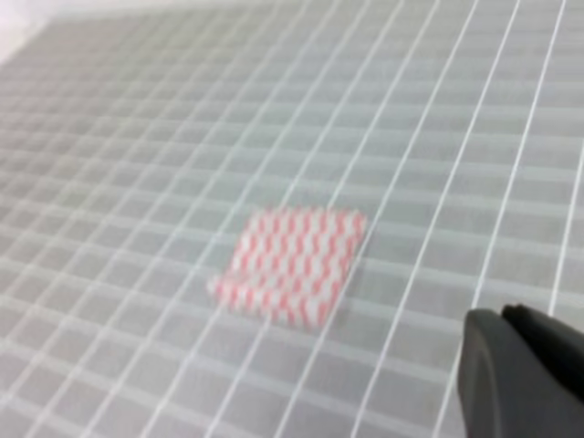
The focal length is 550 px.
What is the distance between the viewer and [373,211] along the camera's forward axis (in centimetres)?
46.8

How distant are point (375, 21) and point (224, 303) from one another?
42.8 cm

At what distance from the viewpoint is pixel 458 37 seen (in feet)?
1.99

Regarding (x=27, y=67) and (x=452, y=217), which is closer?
(x=452, y=217)

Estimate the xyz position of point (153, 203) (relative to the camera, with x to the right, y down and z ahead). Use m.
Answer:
(-0.133, -0.033, 0.578)

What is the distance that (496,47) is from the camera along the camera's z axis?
0.57 metres

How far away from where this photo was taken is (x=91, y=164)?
669 mm

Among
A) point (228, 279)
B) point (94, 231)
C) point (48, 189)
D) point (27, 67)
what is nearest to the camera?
point (228, 279)

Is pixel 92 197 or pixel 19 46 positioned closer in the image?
pixel 92 197

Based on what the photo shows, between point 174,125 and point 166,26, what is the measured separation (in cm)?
28.7

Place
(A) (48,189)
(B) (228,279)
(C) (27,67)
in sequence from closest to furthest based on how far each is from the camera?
1. (B) (228,279)
2. (A) (48,189)
3. (C) (27,67)

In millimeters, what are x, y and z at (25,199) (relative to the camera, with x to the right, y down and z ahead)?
(-304, -42, 663)

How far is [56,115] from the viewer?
0.79 m

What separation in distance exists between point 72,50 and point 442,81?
645 millimetres

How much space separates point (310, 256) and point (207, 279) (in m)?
0.09

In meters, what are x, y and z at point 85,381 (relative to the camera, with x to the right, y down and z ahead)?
(-0.155, 0.116, 0.440)

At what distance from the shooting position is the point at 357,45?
0.66 meters

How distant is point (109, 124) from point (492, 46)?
0.47 metres

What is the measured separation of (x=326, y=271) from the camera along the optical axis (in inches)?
17.21

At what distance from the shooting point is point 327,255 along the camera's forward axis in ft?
1.47

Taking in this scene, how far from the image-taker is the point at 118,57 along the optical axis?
0.85m

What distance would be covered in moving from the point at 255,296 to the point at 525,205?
0.22 metres

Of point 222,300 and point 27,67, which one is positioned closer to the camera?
point 222,300
